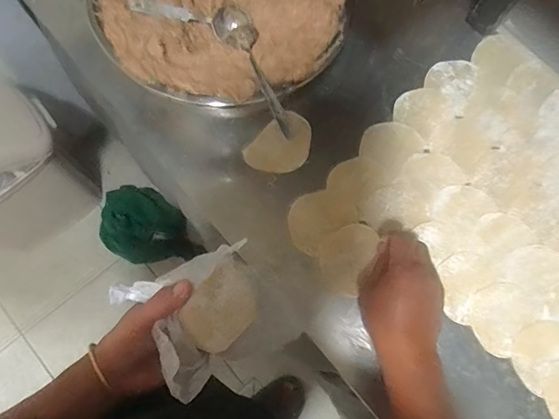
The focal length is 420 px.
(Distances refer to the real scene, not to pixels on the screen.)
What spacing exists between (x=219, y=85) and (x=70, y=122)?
898mm

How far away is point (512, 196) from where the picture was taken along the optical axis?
53.4 cm

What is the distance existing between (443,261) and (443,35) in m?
0.314

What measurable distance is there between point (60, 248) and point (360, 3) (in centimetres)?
113.1

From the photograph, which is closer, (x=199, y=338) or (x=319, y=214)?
(x=199, y=338)

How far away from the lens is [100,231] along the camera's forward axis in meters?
1.313

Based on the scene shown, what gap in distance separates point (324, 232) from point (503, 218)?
227 mm

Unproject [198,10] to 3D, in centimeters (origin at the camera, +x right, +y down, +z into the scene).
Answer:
(-9.1, -22.4, 47.3)

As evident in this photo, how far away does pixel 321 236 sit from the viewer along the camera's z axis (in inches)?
20.05

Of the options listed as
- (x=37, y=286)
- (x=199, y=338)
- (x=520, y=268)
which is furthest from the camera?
(x=37, y=286)

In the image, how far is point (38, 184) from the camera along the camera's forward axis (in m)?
1.228

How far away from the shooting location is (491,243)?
0.520 metres

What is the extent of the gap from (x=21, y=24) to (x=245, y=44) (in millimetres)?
673

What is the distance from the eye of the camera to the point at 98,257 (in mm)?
1324

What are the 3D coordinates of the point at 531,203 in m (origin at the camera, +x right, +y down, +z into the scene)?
(0.320, -0.008, 0.533)

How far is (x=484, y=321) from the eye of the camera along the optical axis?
49.5 cm

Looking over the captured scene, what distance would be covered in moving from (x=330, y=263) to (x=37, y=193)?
1052mm

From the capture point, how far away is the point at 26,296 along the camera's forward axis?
49.72 inches

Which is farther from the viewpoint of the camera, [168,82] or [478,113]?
[478,113]

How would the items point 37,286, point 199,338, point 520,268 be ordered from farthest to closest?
point 37,286 > point 520,268 > point 199,338

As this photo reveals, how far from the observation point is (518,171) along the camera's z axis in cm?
54.3

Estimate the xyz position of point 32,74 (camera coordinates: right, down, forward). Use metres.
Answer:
(-0.573, -0.313, 0.974)

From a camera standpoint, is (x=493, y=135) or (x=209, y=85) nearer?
(x=209, y=85)
